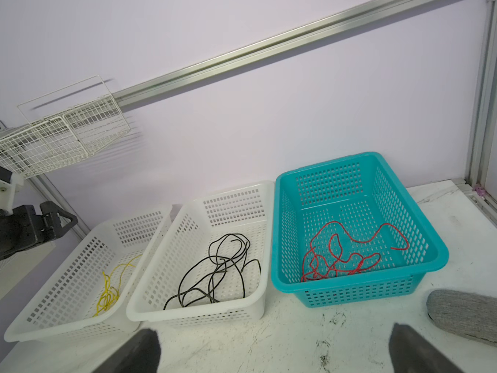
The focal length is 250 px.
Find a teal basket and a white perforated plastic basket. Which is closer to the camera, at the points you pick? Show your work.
Teal basket: pixel (350, 190), depth ≈ 65.2 cm
White perforated plastic basket: pixel (57, 317), depth ≈ 56.5 cm
Comparison: 56.5 < 65.2
Closer to the camera: white perforated plastic basket
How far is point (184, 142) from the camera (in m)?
0.652
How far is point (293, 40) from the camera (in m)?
0.494
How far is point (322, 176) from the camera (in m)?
0.645
